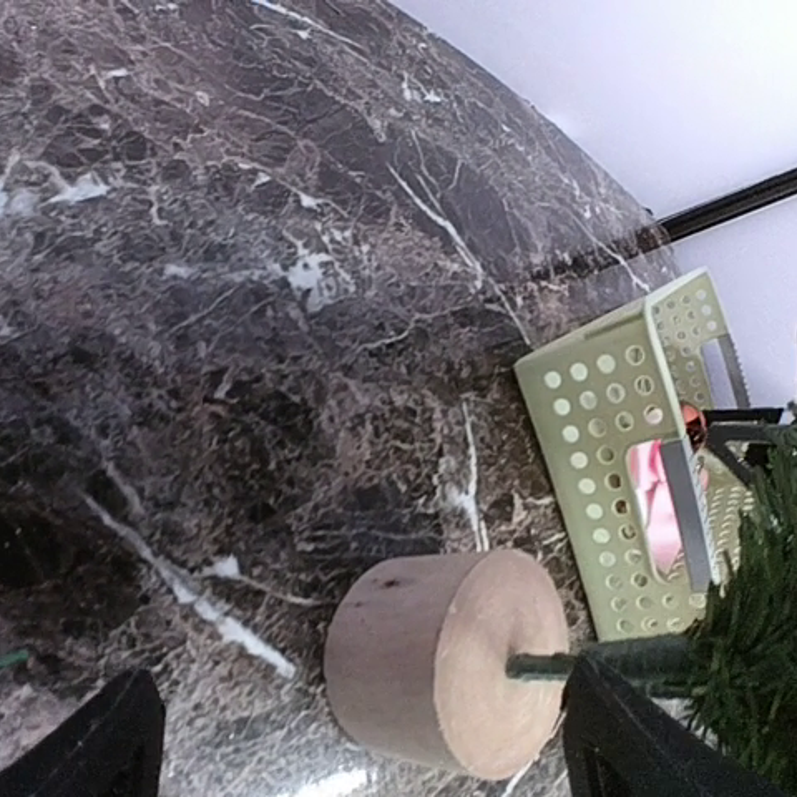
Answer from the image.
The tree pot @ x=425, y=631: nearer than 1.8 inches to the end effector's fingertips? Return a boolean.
false
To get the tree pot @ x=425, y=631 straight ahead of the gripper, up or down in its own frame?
down
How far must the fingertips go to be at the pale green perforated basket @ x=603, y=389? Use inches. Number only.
8.5
